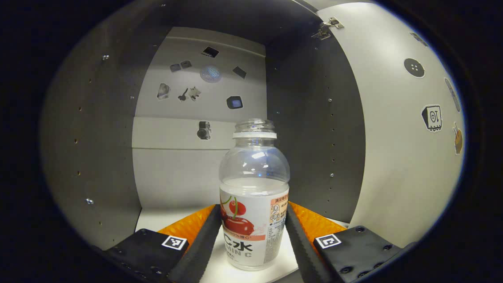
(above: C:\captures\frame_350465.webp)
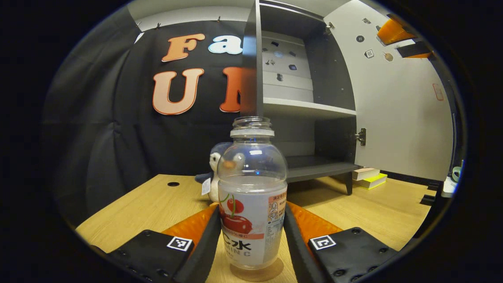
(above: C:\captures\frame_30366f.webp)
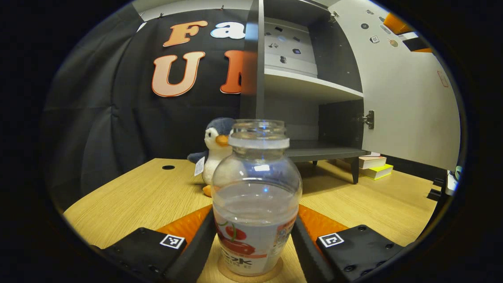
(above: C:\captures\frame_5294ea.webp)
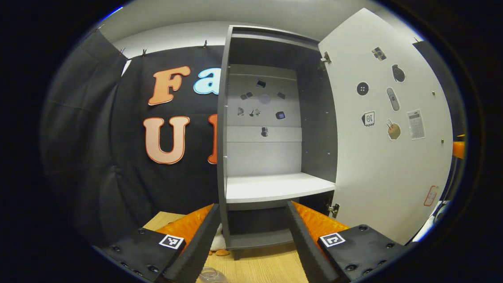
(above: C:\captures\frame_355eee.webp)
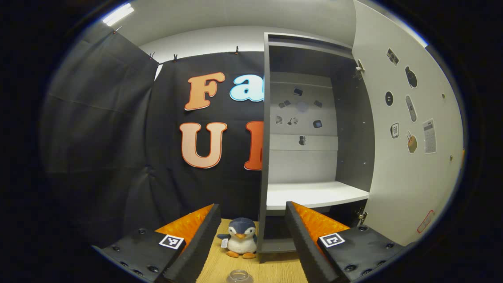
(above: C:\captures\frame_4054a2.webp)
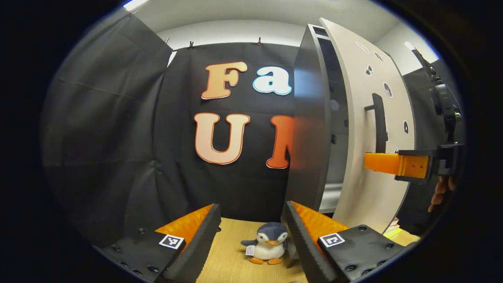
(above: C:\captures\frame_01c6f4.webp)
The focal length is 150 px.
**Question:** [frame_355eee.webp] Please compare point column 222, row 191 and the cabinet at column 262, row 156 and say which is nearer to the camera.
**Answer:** point column 222, row 191

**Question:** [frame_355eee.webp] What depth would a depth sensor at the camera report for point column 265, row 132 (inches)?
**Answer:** 24.3 inches

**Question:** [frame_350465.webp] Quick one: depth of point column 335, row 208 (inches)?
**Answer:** 7.9 inches

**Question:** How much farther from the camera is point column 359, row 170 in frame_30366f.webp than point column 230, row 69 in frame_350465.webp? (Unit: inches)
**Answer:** 3.7 inches

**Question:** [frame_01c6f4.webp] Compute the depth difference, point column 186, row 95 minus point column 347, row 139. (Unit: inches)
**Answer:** 9.8 inches

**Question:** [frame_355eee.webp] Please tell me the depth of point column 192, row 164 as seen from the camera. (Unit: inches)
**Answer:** 28.2 inches

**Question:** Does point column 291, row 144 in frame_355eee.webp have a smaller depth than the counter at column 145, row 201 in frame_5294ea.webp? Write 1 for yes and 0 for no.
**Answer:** 0

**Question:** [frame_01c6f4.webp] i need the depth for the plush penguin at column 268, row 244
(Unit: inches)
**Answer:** 12.7 inches

